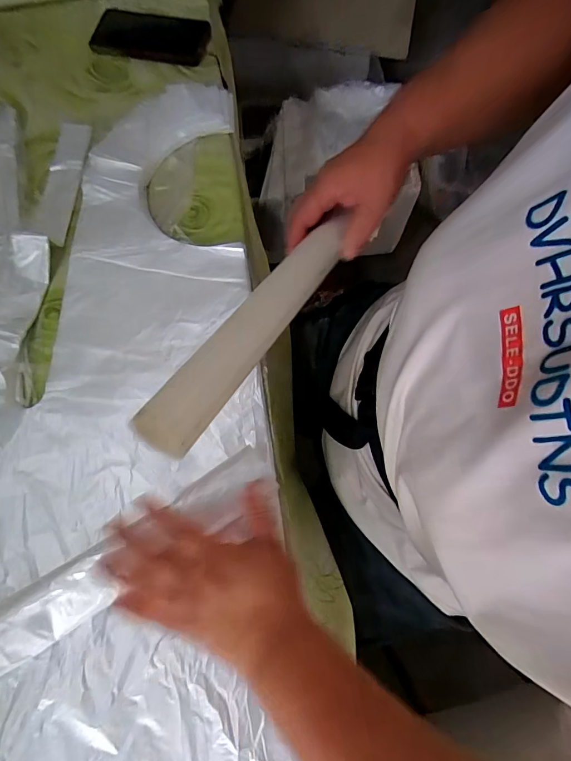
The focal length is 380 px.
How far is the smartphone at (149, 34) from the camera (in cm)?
56.0
